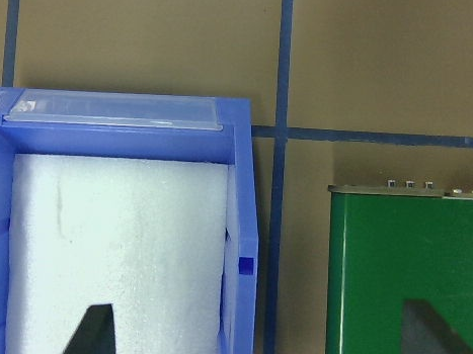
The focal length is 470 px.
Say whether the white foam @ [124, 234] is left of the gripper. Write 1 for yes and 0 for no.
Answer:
1
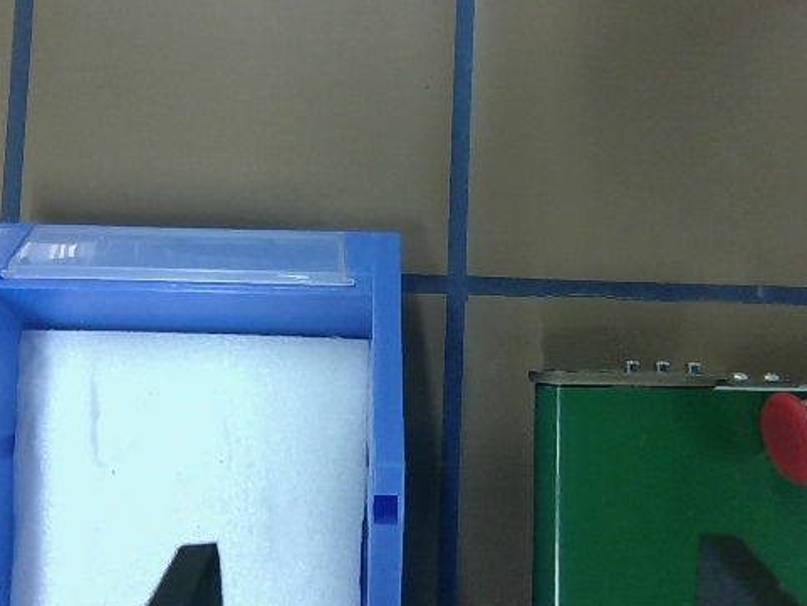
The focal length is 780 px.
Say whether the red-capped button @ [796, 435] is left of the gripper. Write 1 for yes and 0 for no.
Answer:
0
